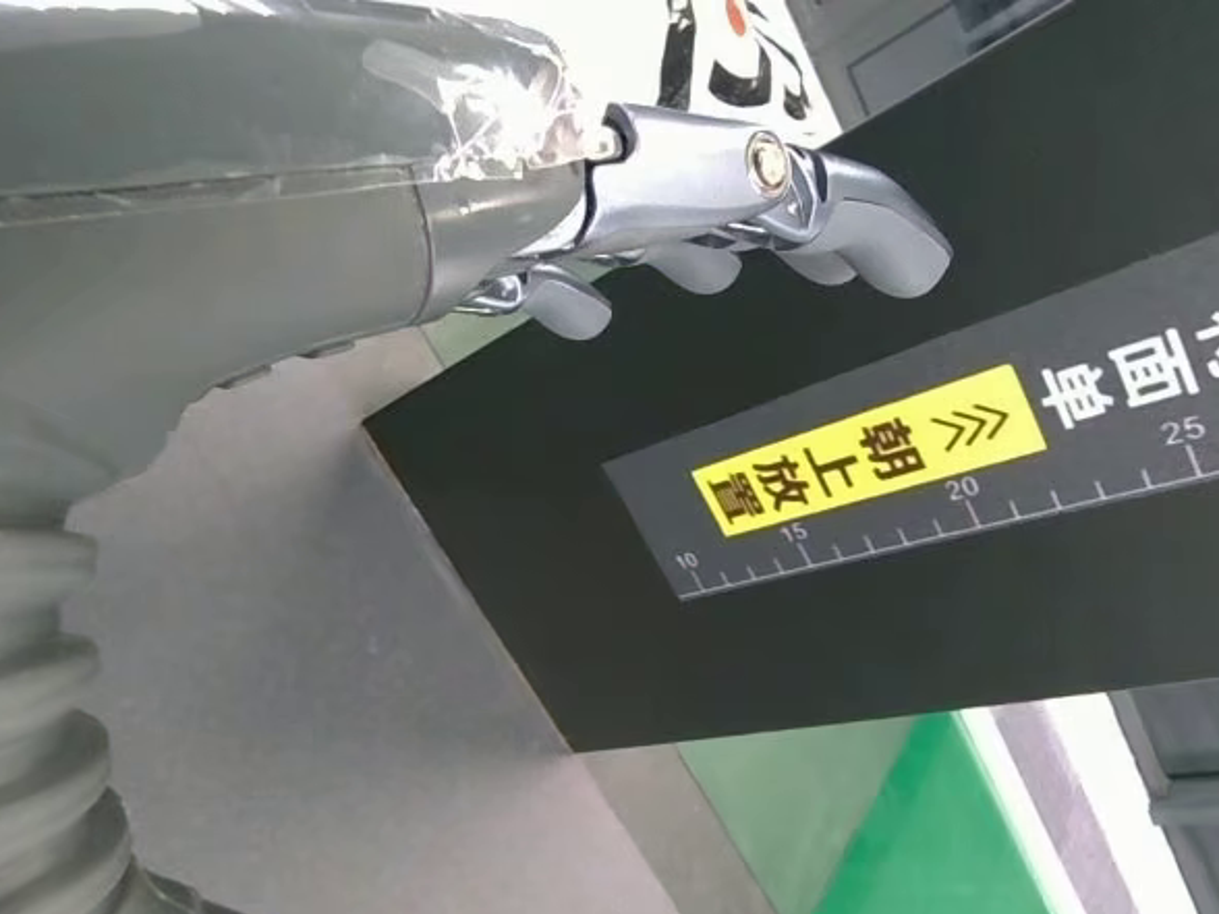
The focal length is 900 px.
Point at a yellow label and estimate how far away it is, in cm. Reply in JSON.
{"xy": [954, 430], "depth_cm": 18.1}
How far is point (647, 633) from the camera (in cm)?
25.4
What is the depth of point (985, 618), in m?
0.20
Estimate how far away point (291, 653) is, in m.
0.24
